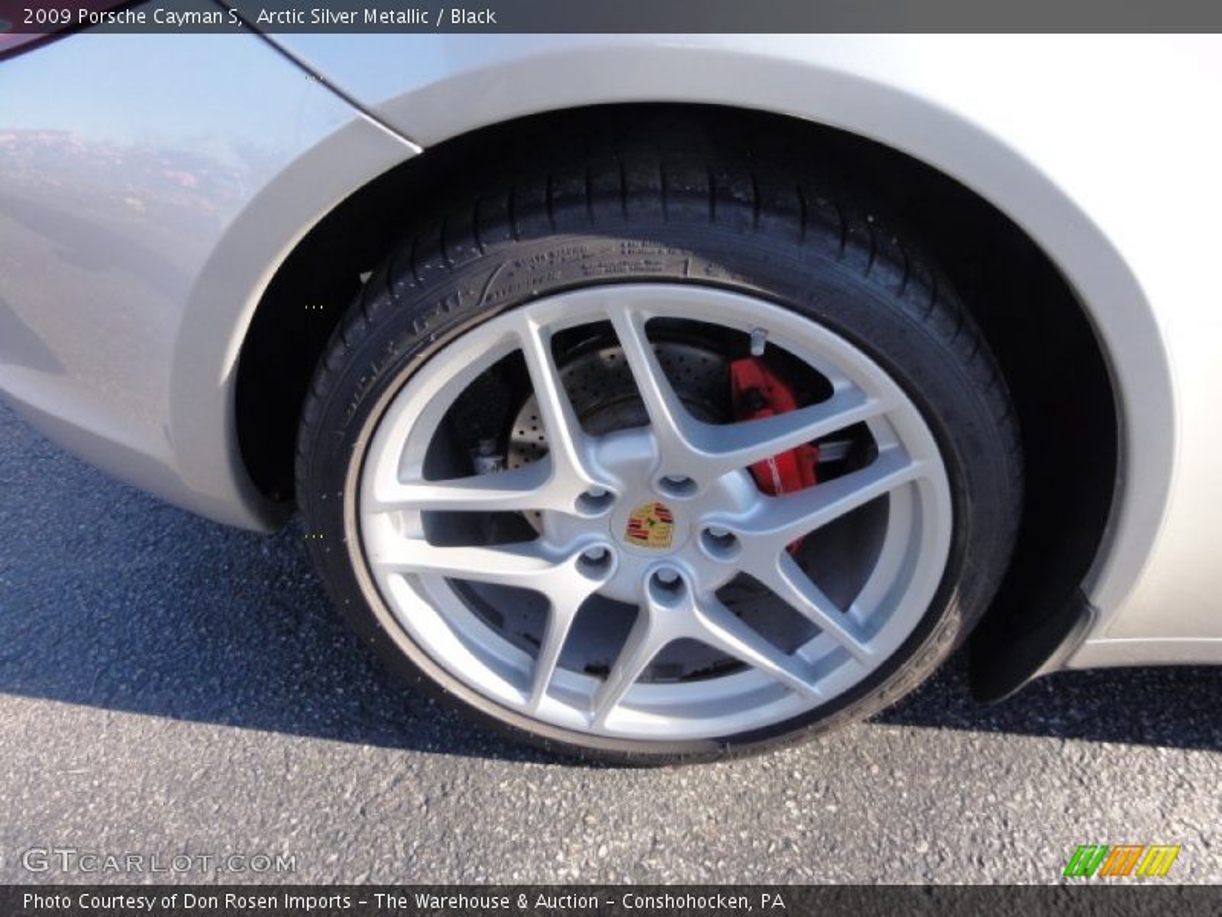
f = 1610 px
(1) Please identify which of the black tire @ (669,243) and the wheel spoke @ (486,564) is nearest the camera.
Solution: The black tire is closer to the camera.
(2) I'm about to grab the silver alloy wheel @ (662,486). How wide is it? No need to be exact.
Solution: Just about 2 ft.
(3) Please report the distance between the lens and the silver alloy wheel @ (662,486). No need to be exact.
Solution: Looks like 5 ft.
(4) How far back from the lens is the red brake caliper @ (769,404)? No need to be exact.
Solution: Estimated at 5 ft.
